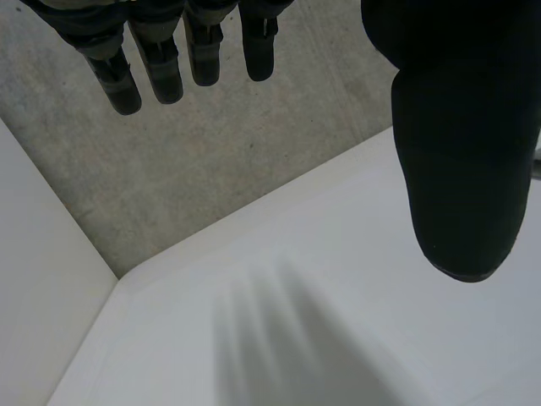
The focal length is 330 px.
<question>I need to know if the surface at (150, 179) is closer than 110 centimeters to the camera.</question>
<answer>yes</answer>
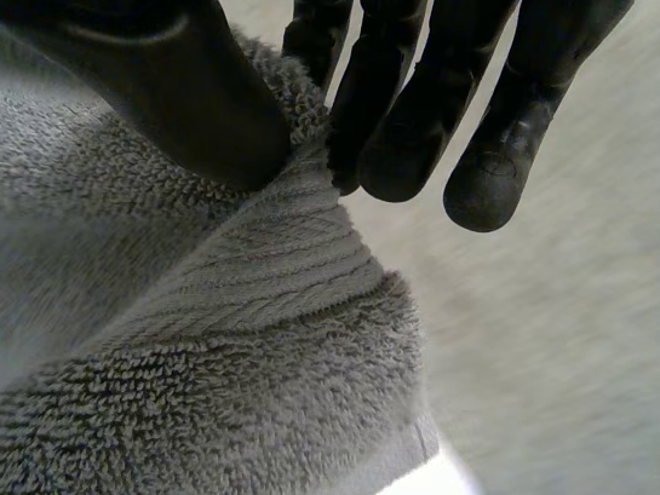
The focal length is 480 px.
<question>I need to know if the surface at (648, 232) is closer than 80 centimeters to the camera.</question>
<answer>yes</answer>
